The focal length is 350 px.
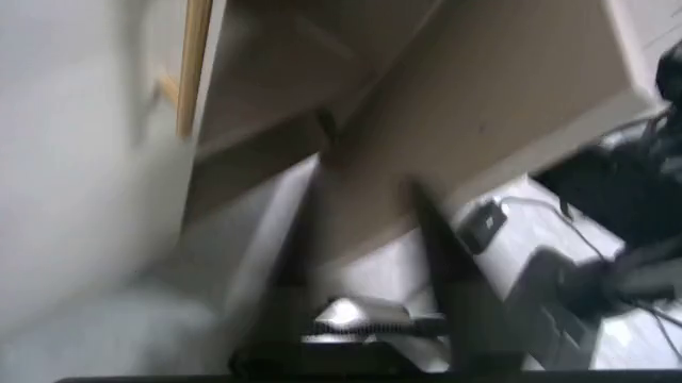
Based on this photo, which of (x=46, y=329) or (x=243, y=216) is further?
(x=243, y=216)

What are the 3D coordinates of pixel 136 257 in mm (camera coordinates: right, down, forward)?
(-351, 107, 597)

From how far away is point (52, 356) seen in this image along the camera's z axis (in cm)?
58.1

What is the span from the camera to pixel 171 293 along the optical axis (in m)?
0.71

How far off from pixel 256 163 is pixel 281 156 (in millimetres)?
67

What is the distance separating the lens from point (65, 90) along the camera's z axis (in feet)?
0.63

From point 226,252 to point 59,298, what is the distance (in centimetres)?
32.7

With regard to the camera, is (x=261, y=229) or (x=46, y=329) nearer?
(x=46, y=329)

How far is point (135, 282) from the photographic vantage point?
68.2 cm

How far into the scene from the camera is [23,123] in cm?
19.3

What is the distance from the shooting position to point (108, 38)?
7.19 inches

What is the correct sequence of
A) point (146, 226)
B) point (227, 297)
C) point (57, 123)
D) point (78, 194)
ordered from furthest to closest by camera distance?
point (227, 297)
point (146, 226)
point (78, 194)
point (57, 123)

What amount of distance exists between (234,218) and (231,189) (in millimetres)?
111

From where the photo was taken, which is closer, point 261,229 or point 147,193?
point 147,193

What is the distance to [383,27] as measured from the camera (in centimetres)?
59.1

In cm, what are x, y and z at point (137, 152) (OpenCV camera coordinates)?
(-17.5, -3.8, 30.0)

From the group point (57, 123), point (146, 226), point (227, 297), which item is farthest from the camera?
point (227, 297)

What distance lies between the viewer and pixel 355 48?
2.138ft

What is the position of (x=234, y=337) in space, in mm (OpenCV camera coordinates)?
(-228, 307, 750)

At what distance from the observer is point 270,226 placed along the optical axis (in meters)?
0.88

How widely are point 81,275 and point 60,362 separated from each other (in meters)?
0.23

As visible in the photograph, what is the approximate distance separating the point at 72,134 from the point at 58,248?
204 mm

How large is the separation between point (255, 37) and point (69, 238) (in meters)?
0.39
